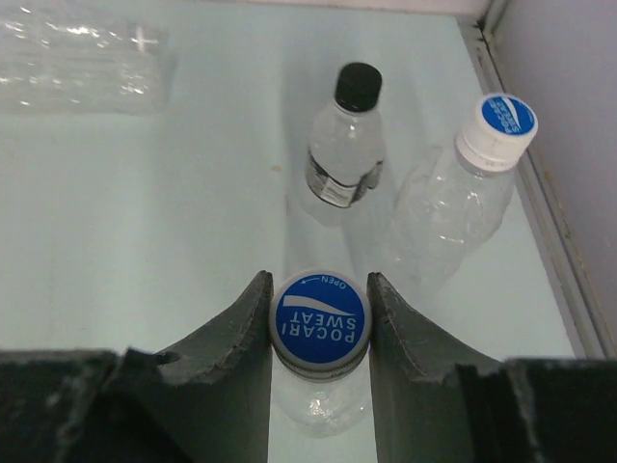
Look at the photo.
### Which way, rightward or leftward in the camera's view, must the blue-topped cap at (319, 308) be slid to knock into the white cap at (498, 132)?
rightward

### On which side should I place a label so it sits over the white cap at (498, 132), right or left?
right

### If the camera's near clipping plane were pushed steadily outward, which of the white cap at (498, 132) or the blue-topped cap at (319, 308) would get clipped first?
the blue-topped cap

